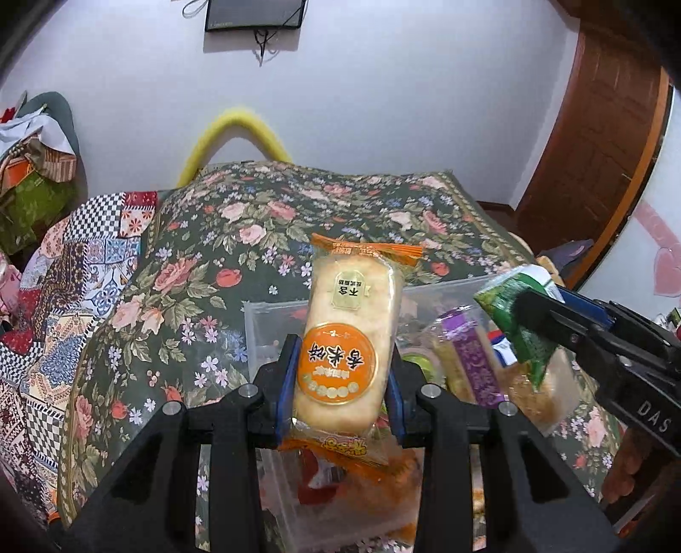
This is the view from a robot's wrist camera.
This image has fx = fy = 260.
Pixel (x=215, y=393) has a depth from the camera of 18.6 cm.
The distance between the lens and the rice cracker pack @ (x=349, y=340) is 8.9 cm.
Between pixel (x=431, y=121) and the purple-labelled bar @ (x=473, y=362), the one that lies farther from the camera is pixel (x=431, y=121).
